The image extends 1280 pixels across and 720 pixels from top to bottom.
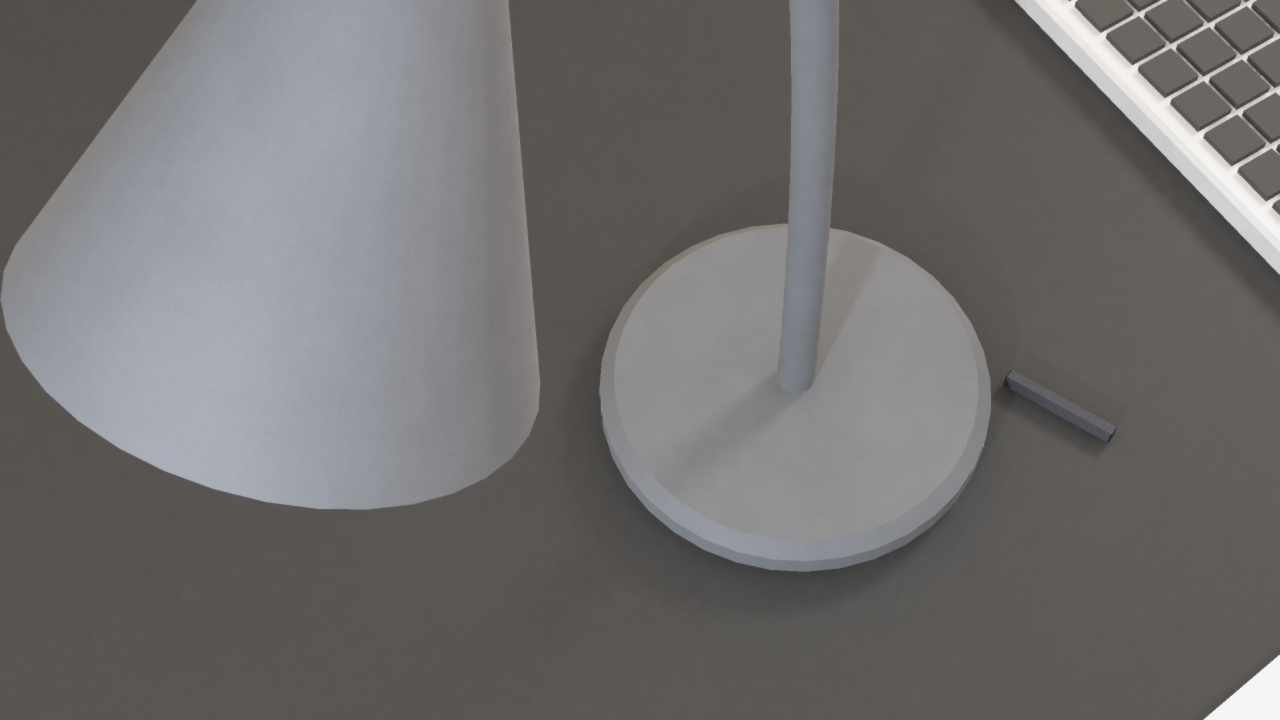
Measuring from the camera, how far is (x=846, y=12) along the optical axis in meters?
0.85

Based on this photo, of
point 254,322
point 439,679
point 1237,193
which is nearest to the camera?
point 254,322

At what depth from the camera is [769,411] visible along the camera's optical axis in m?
0.73

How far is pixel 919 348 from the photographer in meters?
0.75

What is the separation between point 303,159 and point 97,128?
1.588ft

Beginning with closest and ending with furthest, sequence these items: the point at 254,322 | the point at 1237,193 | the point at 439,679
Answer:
the point at 254,322 → the point at 439,679 → the point at 1237,193

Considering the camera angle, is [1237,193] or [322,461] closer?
[322,461]

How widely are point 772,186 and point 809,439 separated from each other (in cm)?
12.1

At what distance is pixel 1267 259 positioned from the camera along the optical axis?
0.78 m

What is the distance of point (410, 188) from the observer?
371mm

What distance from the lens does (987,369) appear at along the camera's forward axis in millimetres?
749

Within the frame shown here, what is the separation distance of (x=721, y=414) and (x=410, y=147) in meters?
0.38

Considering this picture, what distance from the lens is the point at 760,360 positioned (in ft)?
2.45

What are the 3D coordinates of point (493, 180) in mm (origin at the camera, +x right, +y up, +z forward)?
(-26, 32, 386)

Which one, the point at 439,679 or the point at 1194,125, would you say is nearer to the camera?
the point at 439,679

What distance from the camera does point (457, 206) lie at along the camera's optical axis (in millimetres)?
379

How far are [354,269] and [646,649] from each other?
1.177ft

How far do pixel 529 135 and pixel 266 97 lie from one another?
1.500 ft

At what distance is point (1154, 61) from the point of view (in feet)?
2.67

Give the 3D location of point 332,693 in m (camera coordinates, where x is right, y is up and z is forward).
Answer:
(-0.101, -0.109, 0.701)

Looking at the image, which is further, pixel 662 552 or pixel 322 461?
pixel 662 552

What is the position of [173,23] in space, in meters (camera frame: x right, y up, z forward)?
(-0.185, 0.133, 0.849)

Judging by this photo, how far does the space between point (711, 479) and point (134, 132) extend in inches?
14.47
